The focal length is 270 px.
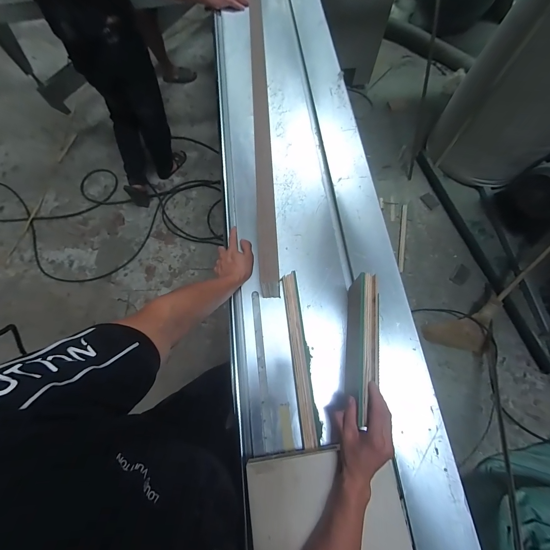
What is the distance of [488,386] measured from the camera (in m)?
1.347

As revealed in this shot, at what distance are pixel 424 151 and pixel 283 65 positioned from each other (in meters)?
1.272

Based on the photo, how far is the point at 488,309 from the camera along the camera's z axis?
1.399 meters

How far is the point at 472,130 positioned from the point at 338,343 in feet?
4.842

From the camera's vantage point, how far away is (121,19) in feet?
3.370

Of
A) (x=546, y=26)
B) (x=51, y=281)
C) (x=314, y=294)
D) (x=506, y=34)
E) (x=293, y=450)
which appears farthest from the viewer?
(x=51, y=281)

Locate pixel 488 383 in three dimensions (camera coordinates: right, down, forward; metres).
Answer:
(1.088, 0.553, 1.354)

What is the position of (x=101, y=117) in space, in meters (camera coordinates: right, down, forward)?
(-1.427, -1.293, 2.190)

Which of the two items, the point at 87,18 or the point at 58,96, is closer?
the point at 87,18

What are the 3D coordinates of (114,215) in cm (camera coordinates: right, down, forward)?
(-106.4, -39.6, 176.4)

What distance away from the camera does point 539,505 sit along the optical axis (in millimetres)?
955

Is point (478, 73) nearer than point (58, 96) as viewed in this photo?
Yes

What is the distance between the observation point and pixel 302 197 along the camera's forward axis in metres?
0.715

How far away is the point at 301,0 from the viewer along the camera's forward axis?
99.9 centimetres

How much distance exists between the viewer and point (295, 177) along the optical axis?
73.9 cm

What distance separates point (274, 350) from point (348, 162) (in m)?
0.555

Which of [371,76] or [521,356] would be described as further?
[371,76]

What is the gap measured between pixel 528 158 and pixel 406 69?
4.400ft

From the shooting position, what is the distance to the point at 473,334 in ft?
4.694

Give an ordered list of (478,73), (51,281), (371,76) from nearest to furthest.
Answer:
1. (478,73)
2. (51,281)
3. (371,76)

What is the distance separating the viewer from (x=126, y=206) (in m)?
1.806

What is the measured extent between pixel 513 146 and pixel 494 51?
44.4 cm

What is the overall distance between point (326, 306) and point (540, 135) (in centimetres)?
149.8
